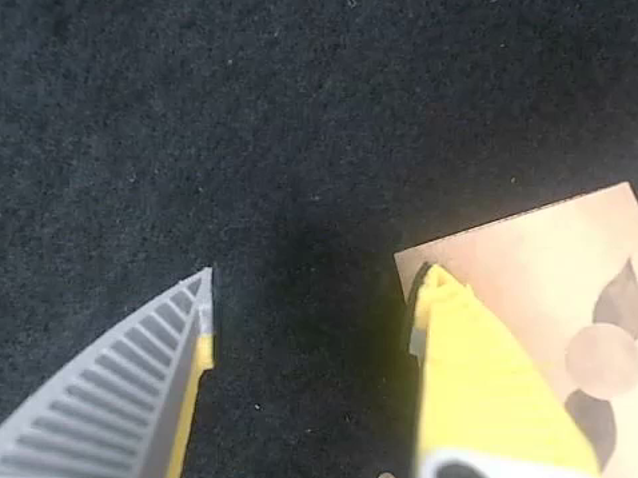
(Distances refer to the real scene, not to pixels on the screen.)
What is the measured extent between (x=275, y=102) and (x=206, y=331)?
6.0 centimetres

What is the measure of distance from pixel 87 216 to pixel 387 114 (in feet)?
0.258

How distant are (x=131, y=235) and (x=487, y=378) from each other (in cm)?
9.0

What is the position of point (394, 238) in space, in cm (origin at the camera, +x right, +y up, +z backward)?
(2.0, 0.0, -16.1)

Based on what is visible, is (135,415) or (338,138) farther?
(338,138)

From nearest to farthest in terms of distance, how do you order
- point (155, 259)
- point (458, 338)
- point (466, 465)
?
point (466, 465), point (458, 338), point (155, 259)

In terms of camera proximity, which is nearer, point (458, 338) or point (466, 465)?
point (466, 465)

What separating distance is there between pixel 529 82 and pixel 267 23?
68mm

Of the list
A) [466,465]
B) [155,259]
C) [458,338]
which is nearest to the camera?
[466,465]

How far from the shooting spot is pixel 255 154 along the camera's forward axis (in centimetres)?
14.9

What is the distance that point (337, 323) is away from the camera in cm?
16.3

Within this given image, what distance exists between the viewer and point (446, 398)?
96 mm

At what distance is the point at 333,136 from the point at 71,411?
0.090m

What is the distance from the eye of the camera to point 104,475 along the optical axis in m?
0.080

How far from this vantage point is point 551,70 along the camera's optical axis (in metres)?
0.157

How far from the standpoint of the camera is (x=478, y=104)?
156mm

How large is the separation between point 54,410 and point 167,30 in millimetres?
90

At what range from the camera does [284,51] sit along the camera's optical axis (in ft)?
0.474

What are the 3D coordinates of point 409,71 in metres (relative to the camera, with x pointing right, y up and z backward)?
(0.022, 0.042, -0.151)

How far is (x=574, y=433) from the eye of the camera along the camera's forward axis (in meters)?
0.092

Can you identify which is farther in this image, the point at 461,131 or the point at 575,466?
the point at 461,131

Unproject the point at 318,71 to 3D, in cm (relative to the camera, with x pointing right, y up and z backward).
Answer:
(0.0, 4.1, -14.7)

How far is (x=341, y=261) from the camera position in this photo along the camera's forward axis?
15.9cm
